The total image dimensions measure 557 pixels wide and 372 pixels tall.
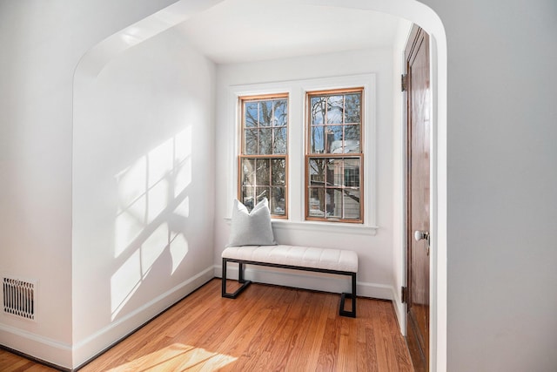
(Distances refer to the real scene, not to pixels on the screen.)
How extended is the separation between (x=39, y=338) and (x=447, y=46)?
2833 millimetres

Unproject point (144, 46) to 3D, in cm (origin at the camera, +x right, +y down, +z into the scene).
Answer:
(-114, -118, 219)

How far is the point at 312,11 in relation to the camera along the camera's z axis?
86.2 inches

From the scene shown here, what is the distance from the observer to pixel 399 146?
2.29 meters

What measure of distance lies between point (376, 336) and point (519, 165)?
5.69 feet

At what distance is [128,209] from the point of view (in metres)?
2.07

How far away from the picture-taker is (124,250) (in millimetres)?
2051

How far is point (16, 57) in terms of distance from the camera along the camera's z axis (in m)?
1.83

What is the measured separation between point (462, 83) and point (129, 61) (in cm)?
225

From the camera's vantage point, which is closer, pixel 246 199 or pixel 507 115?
pixel 507 115

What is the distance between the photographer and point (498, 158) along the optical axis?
882 mm

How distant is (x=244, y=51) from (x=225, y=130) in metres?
0.92

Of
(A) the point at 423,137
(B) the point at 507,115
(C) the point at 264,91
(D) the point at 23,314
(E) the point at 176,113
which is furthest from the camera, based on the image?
(C) the point at 264,91

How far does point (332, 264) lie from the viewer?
245 centimetres

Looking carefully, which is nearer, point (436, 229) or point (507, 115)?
point (507, 115)

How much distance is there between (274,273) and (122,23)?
264 cm

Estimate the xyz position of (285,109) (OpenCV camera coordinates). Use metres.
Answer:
(0.08, -0.93, 3.12)

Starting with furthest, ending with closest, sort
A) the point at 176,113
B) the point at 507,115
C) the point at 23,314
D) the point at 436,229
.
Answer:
the point at 176,113 > the point at 23,314 > the point at 436,229 > the point at 507,115

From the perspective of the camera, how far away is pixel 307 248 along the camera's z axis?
276cm

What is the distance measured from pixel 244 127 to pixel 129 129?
57.9 inches

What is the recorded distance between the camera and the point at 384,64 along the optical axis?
2.72m

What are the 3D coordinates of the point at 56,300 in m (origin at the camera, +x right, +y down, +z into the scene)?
(-1.48, 0.76, 1.71)

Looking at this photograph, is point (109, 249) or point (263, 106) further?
point (263, 106)
